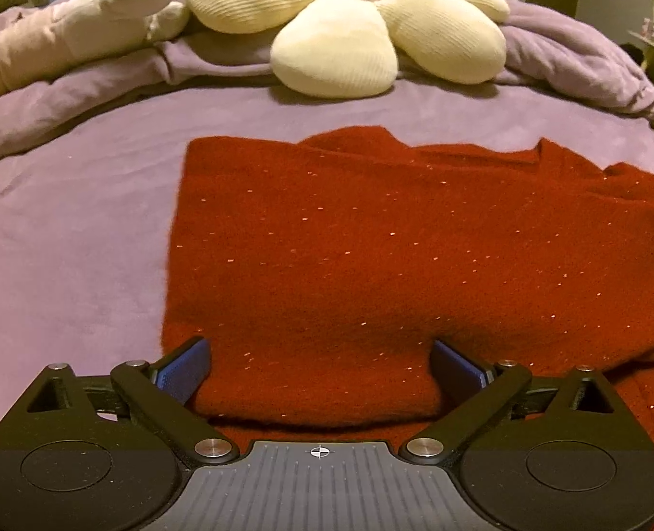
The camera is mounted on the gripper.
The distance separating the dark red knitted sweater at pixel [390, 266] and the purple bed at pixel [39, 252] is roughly 26.1 cm.
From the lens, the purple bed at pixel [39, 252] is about 21.7 cm away.
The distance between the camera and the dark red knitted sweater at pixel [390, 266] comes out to 16.0 cm.
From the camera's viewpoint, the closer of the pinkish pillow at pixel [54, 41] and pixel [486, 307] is pixel [486, 307].
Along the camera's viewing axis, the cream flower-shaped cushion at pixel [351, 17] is 38.0 cm out.
